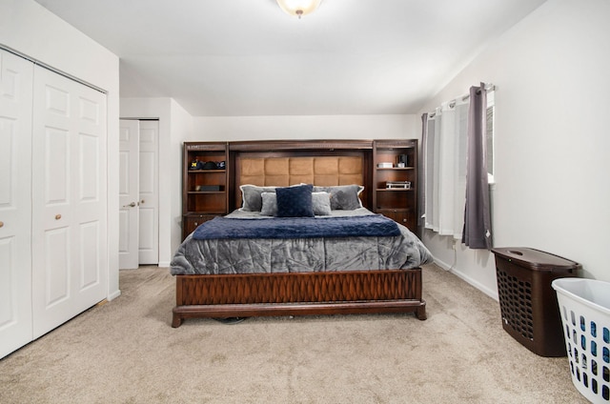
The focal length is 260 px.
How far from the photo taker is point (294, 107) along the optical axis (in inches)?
158

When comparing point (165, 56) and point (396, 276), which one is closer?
point (396, 276)

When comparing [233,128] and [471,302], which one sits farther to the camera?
[233,128]

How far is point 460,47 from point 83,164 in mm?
3577

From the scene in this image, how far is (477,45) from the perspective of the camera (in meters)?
2.42

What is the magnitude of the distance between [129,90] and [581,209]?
468 cm

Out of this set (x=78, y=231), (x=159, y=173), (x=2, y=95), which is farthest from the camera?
(x=159, y=173)

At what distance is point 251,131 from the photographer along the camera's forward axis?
14.6 feet

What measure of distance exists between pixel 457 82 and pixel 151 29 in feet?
10.5

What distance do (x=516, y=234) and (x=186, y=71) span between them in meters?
3.60

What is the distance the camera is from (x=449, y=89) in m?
3.26

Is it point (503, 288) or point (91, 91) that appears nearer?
point (503, 288)

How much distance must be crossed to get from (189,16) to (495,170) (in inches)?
116

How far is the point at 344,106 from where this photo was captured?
157 inches

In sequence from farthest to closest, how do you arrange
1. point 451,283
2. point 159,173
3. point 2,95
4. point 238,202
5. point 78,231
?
point 238,202, point 159,173, point 451,283, point 78,231, point 2,95

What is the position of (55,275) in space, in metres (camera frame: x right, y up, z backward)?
(-1.94, -0.58, -2.03)

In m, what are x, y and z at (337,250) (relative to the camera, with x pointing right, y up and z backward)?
(0.27, -0.40, -2.17)

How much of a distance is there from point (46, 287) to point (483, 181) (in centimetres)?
377

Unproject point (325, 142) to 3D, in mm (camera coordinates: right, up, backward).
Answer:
(325, 945, -4125)

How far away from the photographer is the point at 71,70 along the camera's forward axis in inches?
83.4

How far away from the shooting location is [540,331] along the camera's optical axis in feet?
5.28

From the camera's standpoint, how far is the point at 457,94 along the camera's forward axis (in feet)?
10.1

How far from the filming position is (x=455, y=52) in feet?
8.32
